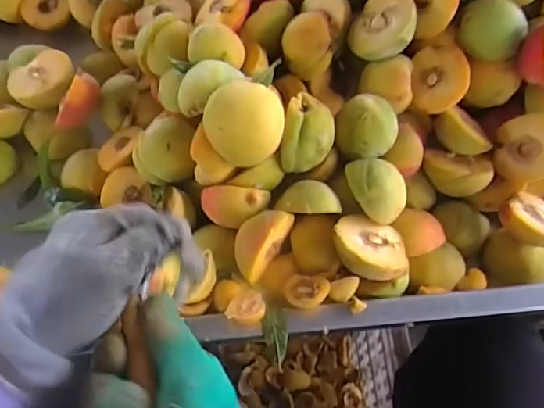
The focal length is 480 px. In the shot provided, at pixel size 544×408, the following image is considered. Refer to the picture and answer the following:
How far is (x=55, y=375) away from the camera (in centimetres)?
26.8

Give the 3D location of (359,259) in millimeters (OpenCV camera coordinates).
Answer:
(69, 43, 373)

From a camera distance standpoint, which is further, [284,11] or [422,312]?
[284,11]

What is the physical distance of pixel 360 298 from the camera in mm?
404

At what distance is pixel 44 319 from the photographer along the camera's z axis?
261mm

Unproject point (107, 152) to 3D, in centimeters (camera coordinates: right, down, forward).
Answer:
(-16.5, -5.2, 47.8)

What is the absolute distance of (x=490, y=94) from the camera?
46.1 cm

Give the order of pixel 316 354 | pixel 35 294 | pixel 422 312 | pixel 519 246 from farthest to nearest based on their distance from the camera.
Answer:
pixel 316 354, pixel 519 246, pixel 422 312, pixel 35 294

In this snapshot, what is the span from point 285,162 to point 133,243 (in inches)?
6.71

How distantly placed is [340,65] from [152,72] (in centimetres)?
18.5

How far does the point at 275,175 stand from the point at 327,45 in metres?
0.129

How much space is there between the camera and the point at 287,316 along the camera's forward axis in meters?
0.388

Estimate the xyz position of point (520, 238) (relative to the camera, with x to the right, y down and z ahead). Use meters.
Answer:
(0.222, 0.030, 0.425)

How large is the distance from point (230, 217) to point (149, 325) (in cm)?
15.6

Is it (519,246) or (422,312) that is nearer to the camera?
(422,312)

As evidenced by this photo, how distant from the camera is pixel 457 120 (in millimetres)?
448

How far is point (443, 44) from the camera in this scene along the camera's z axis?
43.7cm

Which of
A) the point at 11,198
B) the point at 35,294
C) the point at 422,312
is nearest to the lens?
the point at 35,294

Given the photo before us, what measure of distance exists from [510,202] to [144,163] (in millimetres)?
335

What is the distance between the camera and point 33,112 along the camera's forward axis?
1.677ft

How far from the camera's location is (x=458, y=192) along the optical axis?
451 mm

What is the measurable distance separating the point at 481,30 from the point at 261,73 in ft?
0.669

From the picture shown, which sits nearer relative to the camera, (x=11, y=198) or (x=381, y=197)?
(x=381, y=197)
